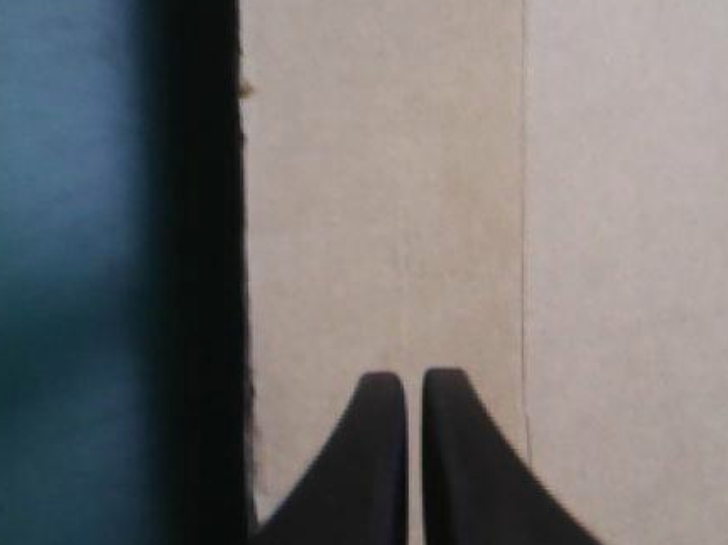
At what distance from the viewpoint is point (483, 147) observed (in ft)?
0.74

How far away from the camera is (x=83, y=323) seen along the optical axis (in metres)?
0.18

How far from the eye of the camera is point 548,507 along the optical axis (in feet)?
0.27

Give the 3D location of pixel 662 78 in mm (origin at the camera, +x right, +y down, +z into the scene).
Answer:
(97, -63, 263)

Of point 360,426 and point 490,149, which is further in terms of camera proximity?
point 490,149

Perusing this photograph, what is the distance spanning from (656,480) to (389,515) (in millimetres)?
218

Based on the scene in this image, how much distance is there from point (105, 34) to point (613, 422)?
0.610ft

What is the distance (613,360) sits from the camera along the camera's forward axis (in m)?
0.26

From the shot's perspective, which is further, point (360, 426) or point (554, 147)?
point (554, 147)

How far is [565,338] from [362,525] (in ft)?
0.59

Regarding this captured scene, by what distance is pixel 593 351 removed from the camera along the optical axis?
0.26 metres

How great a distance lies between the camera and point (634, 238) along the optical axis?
262 mm

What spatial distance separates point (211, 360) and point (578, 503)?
129mm

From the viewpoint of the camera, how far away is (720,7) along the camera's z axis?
27.6 centimetres

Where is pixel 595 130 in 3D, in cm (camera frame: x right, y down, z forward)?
(7.0, -4.3, 24.9)

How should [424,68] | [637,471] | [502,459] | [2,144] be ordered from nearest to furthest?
[502,459] < [2,144] < [424,68] < [637,471]

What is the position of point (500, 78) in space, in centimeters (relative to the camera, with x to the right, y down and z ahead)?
(3.8, -5.4, 22.8)

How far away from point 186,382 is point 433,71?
99mm

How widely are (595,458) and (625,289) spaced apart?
0.174 ft

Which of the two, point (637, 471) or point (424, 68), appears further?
point (637, 471)

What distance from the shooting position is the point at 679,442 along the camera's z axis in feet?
0.92

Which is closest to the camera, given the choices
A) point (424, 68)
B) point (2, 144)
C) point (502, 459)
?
point (502, 459)

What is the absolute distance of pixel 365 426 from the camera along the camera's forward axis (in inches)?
3.92
